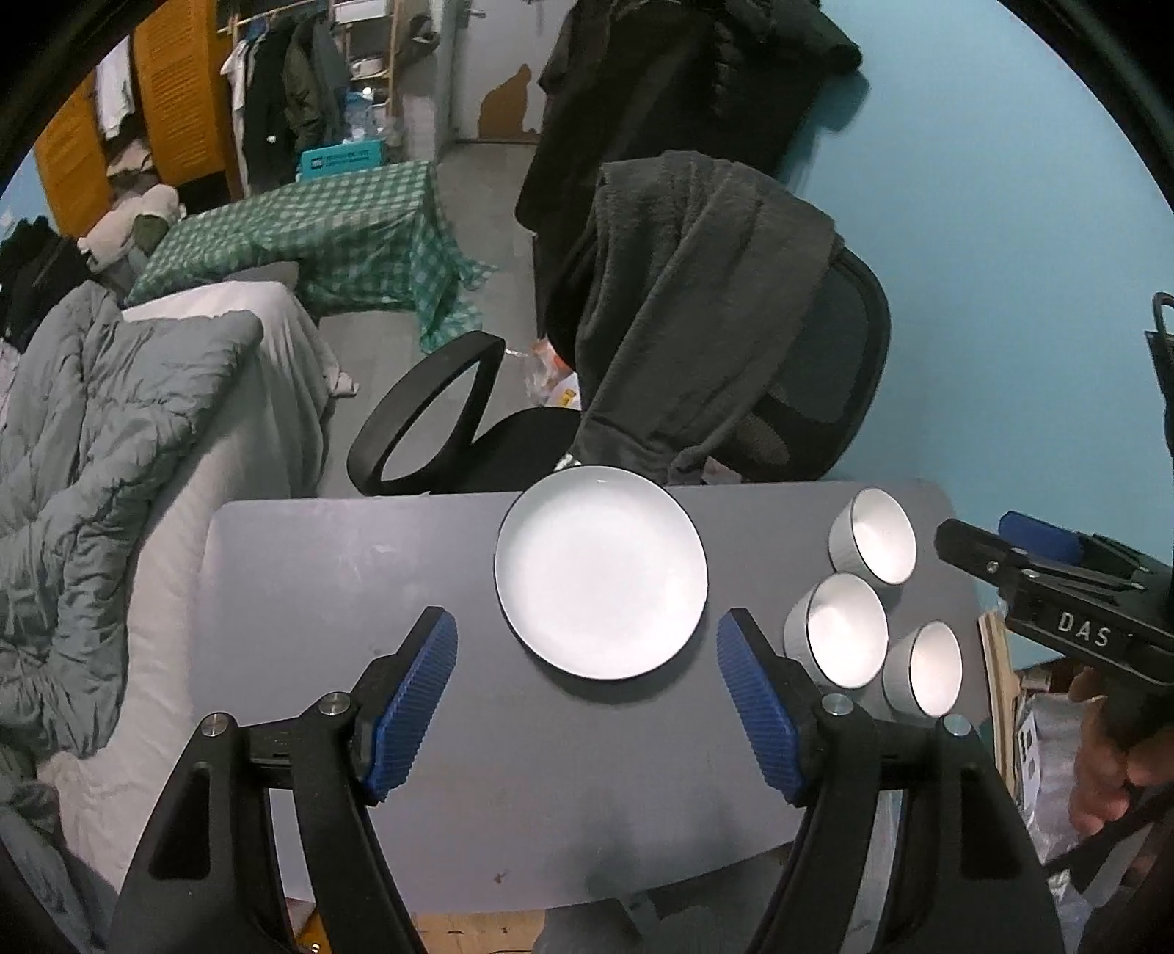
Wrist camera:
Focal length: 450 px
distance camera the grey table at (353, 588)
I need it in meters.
Approx. 0.330 meters.
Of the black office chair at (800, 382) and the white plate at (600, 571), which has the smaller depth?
The white plate.
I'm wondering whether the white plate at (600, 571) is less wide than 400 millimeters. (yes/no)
Yes.
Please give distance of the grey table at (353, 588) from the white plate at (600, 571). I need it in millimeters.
Approx. 208 millimeters.
